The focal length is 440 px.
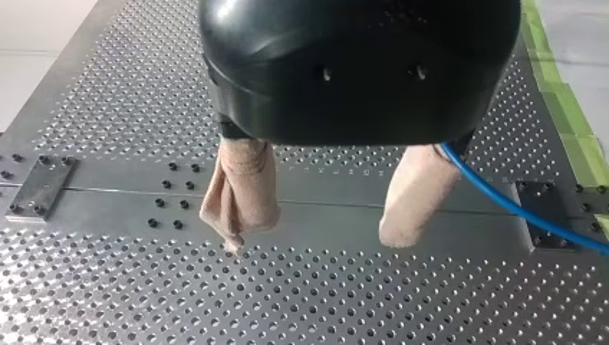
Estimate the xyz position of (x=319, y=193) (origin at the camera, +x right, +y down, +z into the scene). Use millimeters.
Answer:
(13, 9, 554)

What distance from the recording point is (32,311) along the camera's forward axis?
455 millimetres

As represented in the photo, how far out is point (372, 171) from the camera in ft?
1.899

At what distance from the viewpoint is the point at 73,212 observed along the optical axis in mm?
535

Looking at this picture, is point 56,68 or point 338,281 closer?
point 338,281

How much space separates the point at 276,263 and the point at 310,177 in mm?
133

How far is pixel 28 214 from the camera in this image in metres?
0.525

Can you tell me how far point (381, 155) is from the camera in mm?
596

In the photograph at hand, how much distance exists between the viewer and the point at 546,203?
54.4 centimetres

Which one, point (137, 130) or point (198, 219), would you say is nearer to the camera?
point (198, 219)

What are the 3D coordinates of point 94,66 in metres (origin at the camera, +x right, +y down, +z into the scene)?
(-0.352, -0.195, 0.717)

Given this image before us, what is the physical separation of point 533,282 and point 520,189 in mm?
129

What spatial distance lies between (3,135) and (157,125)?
0.212m

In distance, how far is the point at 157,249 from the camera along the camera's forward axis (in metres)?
0.503

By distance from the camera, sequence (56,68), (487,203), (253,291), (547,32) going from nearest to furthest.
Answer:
(253,291) → (487,203) → (56,68) → (547,32)

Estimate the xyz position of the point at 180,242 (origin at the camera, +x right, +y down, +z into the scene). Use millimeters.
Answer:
(-150, 65, 508)

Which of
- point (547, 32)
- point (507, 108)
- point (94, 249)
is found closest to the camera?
point (94, 249)

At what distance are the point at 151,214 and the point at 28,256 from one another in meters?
0.140

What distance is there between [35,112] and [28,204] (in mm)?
182

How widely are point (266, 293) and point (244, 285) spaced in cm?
2.6

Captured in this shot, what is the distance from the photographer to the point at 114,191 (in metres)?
0.555

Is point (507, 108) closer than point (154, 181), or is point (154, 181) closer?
point (154, 181)

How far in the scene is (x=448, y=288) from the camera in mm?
474
